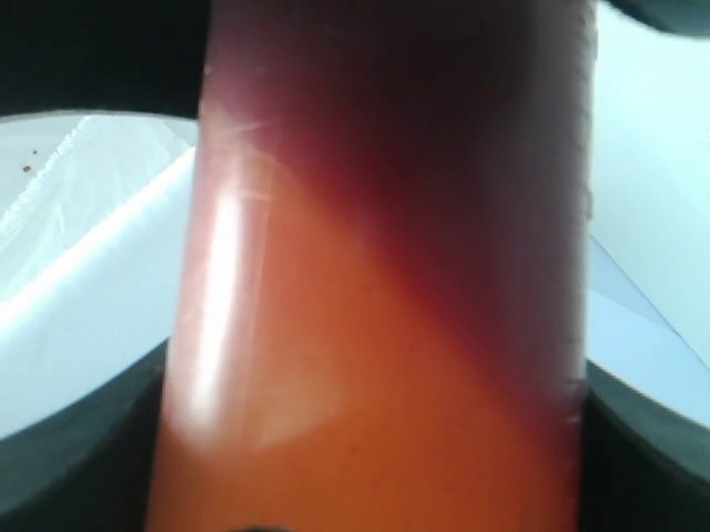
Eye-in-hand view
The point at (308, 401) or the point at (132, 284): which one is nearer the camera?
point at (308, 401)
The point at (690, 187) and the point at (450, 71): distance, in cm? Digits only.
36.5
I'm trying to figure out if the point at (300, 467) or the point at (690, 187) is closer to the camera. Which?
point at (300, 467)
